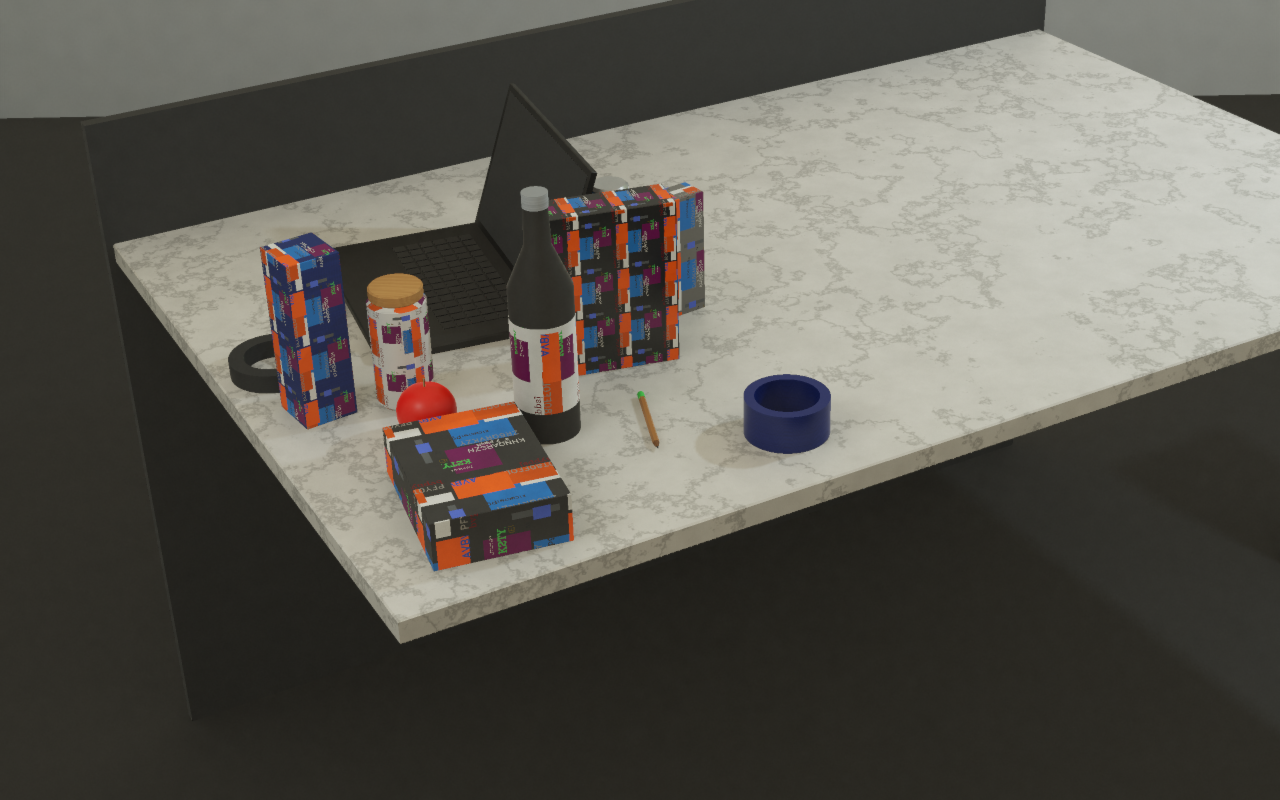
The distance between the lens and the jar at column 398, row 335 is two hundred twenty-eight centimetres.
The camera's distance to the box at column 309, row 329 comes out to two hundred twenty-six centimetres.
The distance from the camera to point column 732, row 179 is two hundred ninety-one centimetres.
